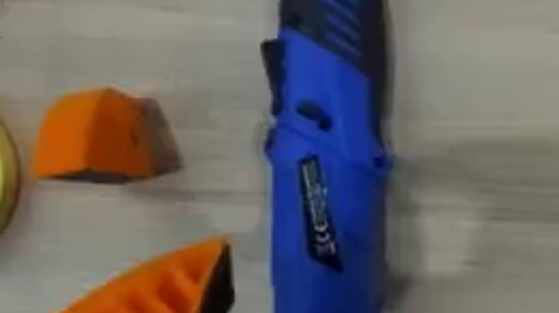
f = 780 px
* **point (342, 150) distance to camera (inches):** 13
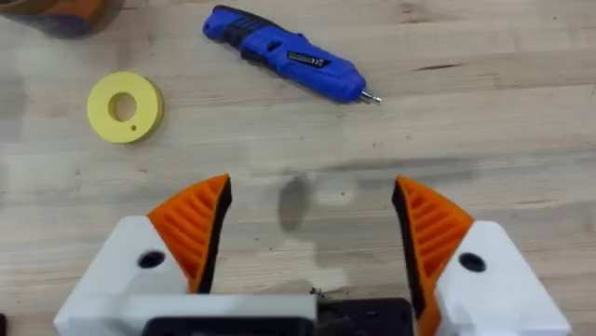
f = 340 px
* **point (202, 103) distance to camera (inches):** 17
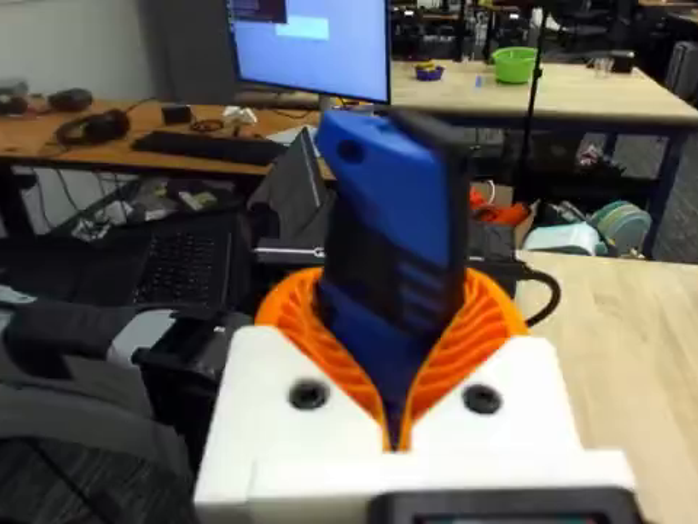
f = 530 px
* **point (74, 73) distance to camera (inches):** 95
